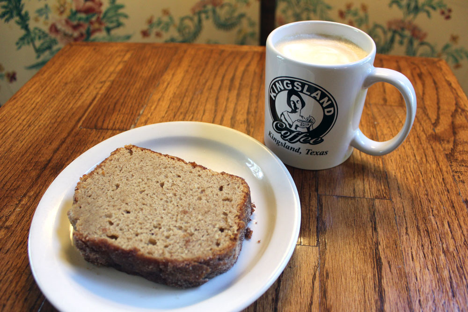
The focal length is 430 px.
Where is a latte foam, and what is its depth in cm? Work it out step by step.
Position in the image: (320, 49)
Endpoints: (275, 45), (367, 53)
Size in the image = sqrt((367 - 275)^2 + (53 - 45)^2) = 92 px
Real size ≈ 7.2 cm
Distance = focal length * real size / size in the image = 430 * 7.2 / 92 = 33.7 cm
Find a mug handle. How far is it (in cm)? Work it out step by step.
Position in the image: (410, 112)
Endpoints: (376, 155), (398, 72)
Size in the image = sqrt((398 - 376)^2 + (155 - 72)^2) = 86 px
Real size ≈ 6.3 cm
Distance = focal length * real size / size in the image = 430 * 6.3 / 86 = 31.5 cm
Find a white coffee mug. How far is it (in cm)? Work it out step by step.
Position in the image: (325, 100)
Endpoints: (298, 22), (343, 161)
Size in the image = sqrt((343 - 298)^2 + (161 - 22)^2) = 146 px
Real size ≈ 11.0 cm
Distance = focal length * real size / size in the image = 430 * 11.0 / 146 = 32.4 cm
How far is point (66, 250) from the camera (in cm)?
28.7
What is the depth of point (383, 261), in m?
0.30
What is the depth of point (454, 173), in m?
0.35
